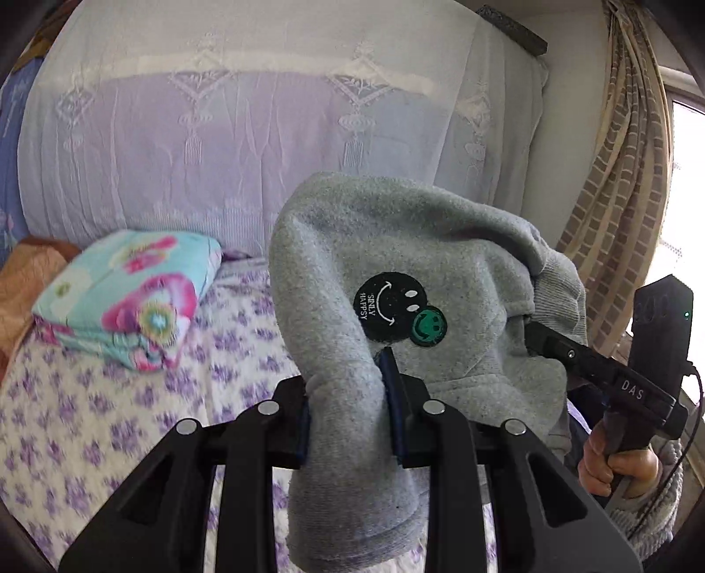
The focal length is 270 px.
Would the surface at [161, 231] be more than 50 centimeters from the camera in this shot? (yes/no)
yes
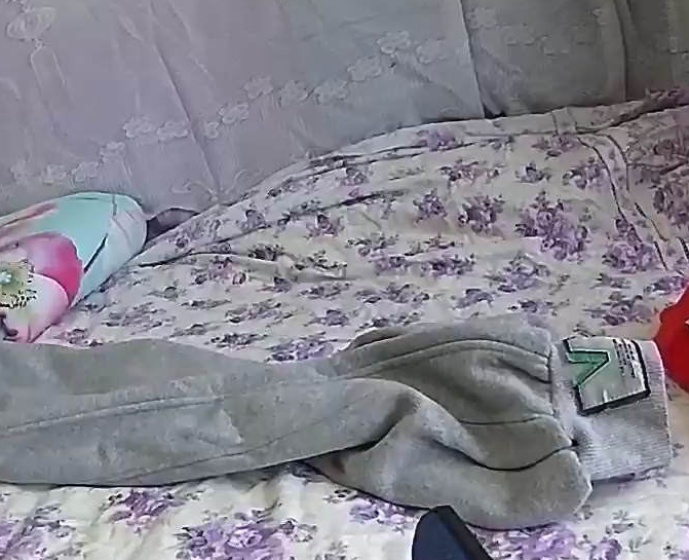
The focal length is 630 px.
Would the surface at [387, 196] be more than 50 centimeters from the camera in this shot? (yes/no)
yes
